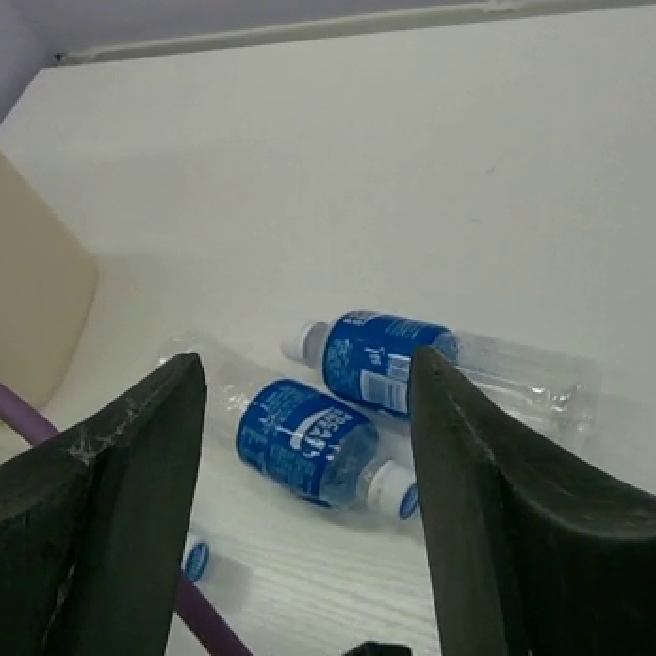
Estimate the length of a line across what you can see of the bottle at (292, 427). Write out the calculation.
Real span ~ 5.9 cm
Endpoints: (266, 475), (313, 389)
Span in pixels = sqrt((313 - 266)**2 + (475 - 389)**2) = 98 px
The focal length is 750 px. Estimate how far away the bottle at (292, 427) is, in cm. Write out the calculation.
Depth = focal length * real span / span in pixels = 750 * 5.9 / 98 = 45.2 cm
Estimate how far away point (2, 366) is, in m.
0.57
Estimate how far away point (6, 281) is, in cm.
57.6
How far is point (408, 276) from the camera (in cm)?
56.2
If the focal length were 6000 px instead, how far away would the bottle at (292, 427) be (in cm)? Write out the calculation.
Depth = focal length * real span / span in pixels = 6000 * 5.9 / 98 = 361.2 cm
